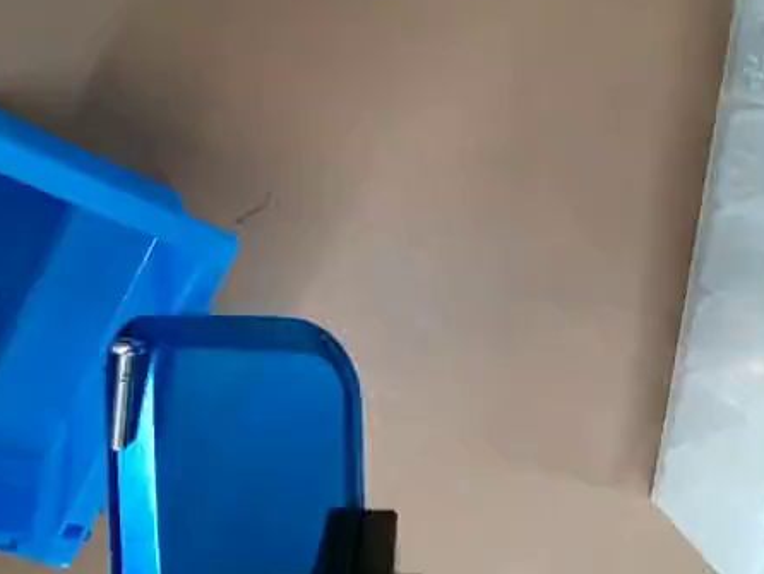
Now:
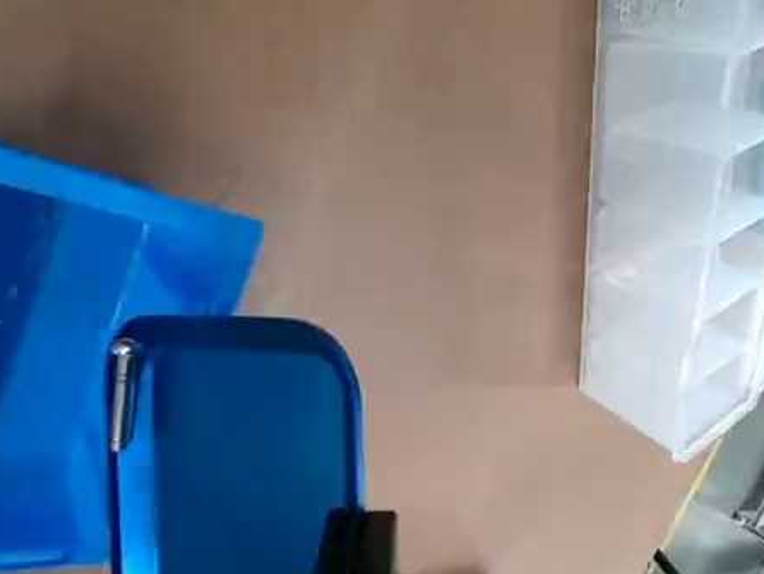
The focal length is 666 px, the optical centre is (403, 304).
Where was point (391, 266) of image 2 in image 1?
[434, 320]
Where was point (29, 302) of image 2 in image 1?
[34, 286]
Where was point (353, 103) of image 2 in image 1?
[411, 138]
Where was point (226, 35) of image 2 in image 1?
[276, 48]
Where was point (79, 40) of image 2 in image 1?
[119, 35]
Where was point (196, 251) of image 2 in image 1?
[182, 261]
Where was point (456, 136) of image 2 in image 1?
[529, 190]
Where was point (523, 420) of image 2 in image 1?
[577, 521]
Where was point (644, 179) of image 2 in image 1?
[754, 272]
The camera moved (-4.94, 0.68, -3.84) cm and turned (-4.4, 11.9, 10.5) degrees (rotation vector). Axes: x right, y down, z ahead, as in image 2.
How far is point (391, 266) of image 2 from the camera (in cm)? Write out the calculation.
Match in image 1: (434, 320)
Lens distortion: small
With the camera's turn undone = (434, 320) rotated by (4.4, -11.9, -10.5) degrees = (293, 276)
Disparity in x = 293 − 391 = -98 px
Pixels from centre = 293 − 403 = -110 px
Depth = (focal length × move right − pixels from centre × move ahead) ÷ disparity = (666 × (-4.94) − (-110) × (-3.84)) ÷ (-98) = (-3290.04 − 422.4) ÷ (-98) = -3712.44 ÷ (-98) = 37.9 cm
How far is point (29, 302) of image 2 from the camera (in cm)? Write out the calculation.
Match in image 1: (34, 286)
Lens distortion: small
With the camera's turn undone = (34, 286) rotated by (4.4, -11.9, -10.5) degrees = (-175, 320)
Disparity in x = -175 − 29 = -204 px
Pixels from centre = -175 − 403 = -578 px
Depth = (focal length × move right − pixels from centre × move ahead) ÷ disparity = (666 × (-4.94) − (-578) × (-3.84)) ÷ (-204) = (-3290.04 − 2219.52) ÷ (-204) = -5509.56 ÷ (-204) = 27.0 cm
